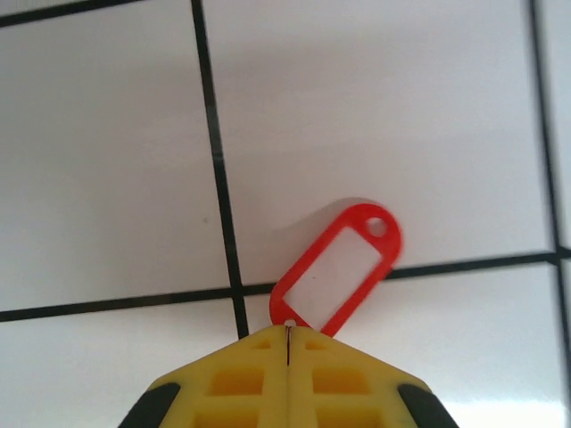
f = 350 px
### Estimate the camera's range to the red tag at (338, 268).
112 mm.

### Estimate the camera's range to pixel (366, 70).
108 mm.

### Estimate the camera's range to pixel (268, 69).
111 mm.

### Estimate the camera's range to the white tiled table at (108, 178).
118 mm.

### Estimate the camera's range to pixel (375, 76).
108 mm.

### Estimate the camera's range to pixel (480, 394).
110 mm.

